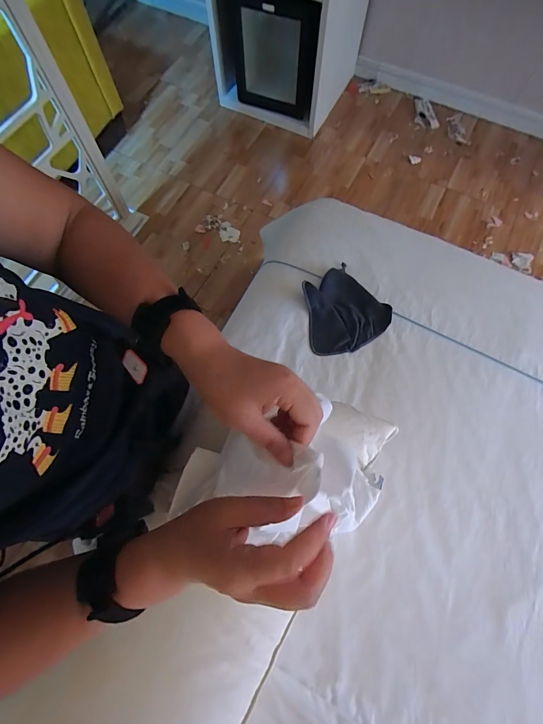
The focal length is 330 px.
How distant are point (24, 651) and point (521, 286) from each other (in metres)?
1.183

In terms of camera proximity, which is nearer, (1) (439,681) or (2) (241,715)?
(2) (241,715)

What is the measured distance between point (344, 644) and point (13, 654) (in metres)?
0.644

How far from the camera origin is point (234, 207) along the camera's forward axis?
1.722 m

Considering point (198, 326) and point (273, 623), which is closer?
point (198, 326)

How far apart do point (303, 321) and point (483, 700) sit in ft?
2.882

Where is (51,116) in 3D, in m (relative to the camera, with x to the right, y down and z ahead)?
(-0.761, -0.848, 1.156)

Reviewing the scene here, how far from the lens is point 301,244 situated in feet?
3.543

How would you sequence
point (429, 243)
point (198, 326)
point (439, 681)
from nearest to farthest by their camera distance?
1. point (198, 326)
2. point (439, 681)
3. point (429, 243)

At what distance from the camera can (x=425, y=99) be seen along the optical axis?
196.3 cm

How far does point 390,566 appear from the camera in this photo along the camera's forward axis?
721mm

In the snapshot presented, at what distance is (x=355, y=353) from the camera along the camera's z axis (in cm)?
88.6

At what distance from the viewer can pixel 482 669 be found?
0.663 meters

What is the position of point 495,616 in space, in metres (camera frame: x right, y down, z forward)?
(0.465, 0.529, 0.696)

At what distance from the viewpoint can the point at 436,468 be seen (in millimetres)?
767

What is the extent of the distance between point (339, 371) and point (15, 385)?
0.714 metres

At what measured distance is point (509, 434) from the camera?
799mm

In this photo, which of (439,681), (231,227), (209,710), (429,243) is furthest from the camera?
(231,227)

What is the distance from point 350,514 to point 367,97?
2483 millimetres

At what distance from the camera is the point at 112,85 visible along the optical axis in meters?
1.643

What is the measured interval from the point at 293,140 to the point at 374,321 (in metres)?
1.631

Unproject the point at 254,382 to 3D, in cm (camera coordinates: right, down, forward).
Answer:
(-1.5, 1.8, 29.0)

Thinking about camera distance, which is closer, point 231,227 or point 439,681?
point 439,681
